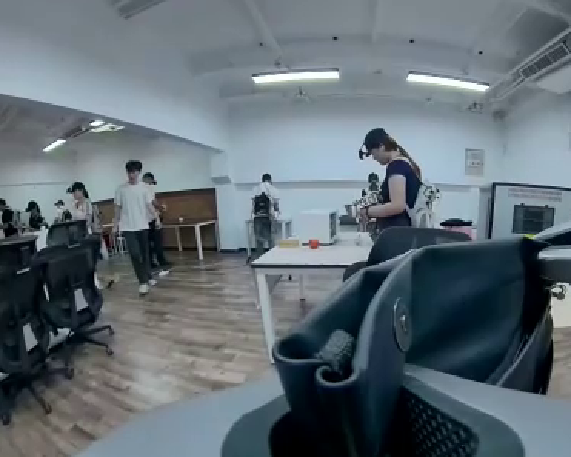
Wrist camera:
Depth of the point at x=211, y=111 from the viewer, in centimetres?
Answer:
Approximately 441.9 centimetres.
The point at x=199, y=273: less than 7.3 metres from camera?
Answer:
Yep.
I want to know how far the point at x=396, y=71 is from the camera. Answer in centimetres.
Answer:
Maybe 320.2 centimetres.
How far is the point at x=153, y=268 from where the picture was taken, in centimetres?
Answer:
Roughly 433.1 centimetres from the viewpoint.
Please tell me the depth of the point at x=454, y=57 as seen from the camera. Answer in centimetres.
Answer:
That's 248.5 centimetres.
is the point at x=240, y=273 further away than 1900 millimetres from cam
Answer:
Yep.
